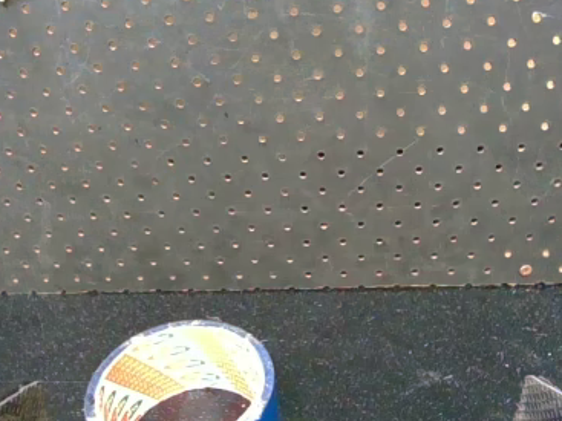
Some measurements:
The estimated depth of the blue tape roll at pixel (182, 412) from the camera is 11 in.
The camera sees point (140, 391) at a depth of 11 in.
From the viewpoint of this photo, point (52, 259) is 15 in away.
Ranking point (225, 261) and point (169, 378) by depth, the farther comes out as point (225, 261).
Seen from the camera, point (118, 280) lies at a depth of 15 in.
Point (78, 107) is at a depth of 13 in.
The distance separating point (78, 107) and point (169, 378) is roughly 7 in.
